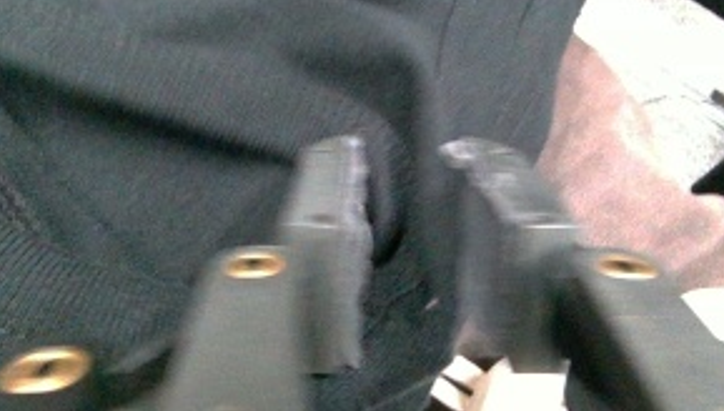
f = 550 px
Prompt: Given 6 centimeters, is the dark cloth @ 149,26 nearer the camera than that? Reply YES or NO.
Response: NO

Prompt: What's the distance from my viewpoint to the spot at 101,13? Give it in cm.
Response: 11.4

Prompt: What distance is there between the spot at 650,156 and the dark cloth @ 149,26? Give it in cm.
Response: 23.0

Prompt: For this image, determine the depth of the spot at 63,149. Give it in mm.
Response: 110

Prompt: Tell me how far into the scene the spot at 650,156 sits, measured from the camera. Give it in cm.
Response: 25.4

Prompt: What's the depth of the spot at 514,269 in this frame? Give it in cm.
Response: 7.6

